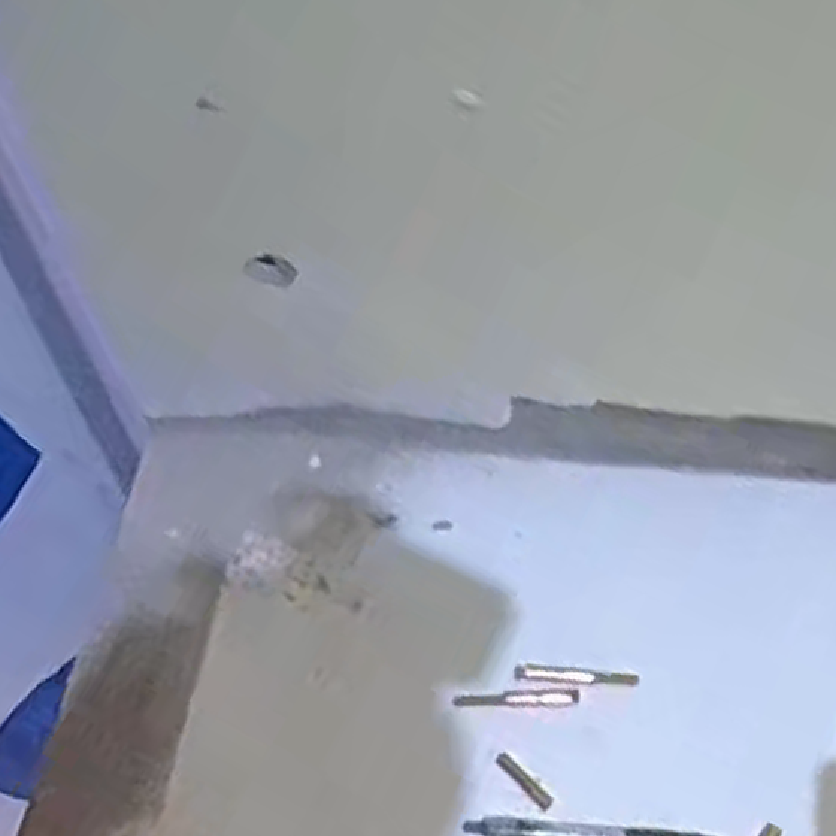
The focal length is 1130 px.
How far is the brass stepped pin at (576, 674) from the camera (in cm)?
64.0
